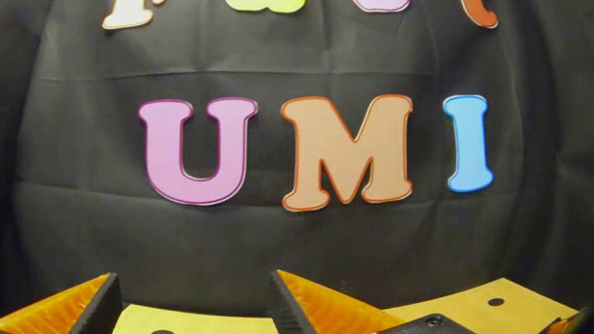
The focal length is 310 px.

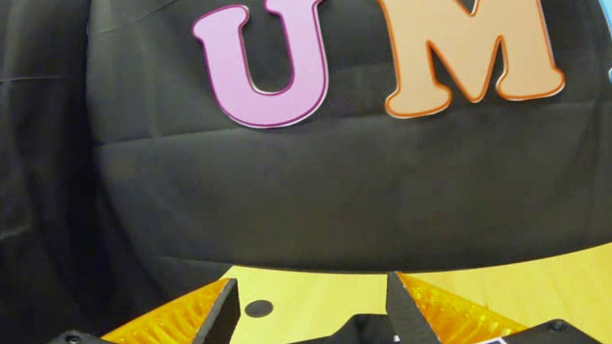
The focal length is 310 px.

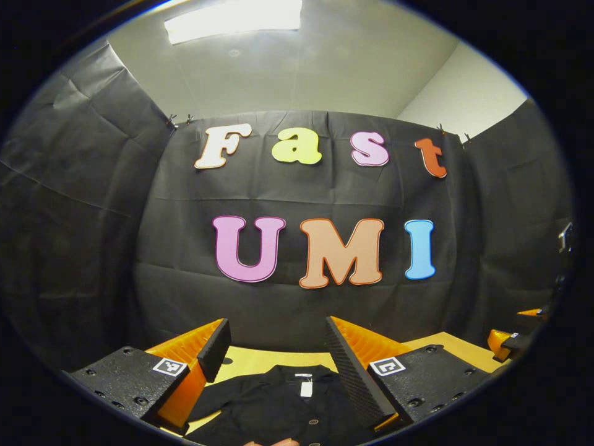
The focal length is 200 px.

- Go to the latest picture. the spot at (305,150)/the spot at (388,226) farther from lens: the spot at (305,150)
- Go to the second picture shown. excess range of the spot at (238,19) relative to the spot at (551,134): 0.09 m
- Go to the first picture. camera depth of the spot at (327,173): 0.71 m
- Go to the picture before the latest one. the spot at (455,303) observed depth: 0.11 m
